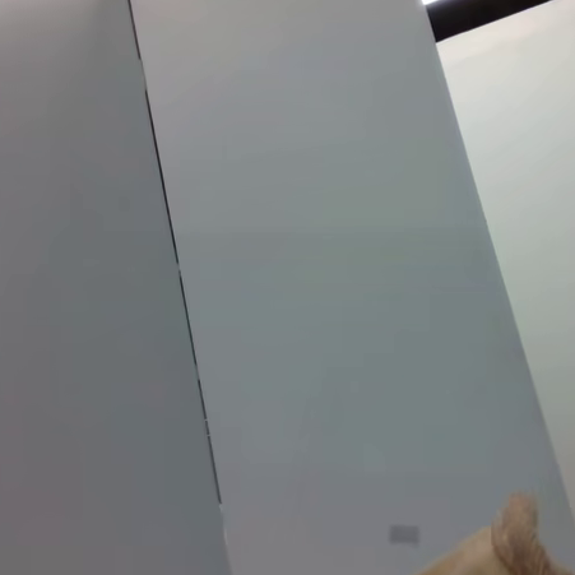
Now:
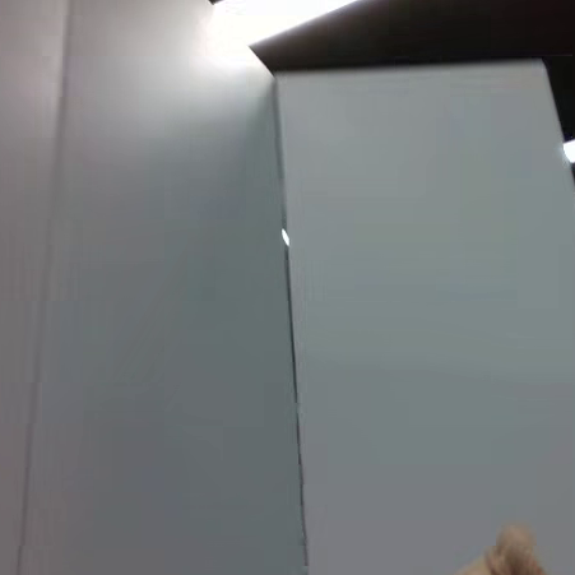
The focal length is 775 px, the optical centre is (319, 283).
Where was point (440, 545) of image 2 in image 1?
[336, 410]
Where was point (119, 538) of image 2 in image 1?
[23, 452]
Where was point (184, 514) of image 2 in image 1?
[86, 419]
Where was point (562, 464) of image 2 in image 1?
[442, 324]
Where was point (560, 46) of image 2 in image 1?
out of view
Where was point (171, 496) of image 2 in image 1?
[71, 405]
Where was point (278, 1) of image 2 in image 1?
out of view
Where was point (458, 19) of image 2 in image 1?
out of view
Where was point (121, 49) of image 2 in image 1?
out of view
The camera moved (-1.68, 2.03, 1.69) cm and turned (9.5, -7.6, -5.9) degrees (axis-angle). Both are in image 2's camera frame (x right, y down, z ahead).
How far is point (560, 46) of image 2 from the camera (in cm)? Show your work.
Match in image 1: out of view, so can't triangulate
Depth ≈ 279.1 cm
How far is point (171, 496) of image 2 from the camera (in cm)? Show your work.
Match in image 1: (71, 405)
Lens distortion: small
Corrected for the turn = (71, 405) rotated by (-9.5, 7.6, 5.9) degrees = (156, 513)
Disparity in y = 513 - 496 = 17 px
Pixels from centre = 513 - 283 = 230 px
Depth = (focal length · move down - pixels from centre · move ahead) / disparity = (775 · 2.03 - 230 · 1.69) / 17 = (1573.25 - 388.7) / 17 = 1184.55 / 17 = 69.7 cm
